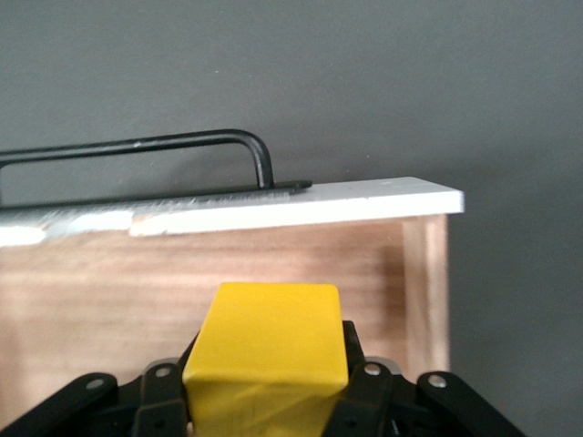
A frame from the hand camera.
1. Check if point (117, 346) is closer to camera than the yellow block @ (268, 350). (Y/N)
N
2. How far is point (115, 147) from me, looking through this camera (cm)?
18 cm
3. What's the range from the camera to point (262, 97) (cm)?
31 cm
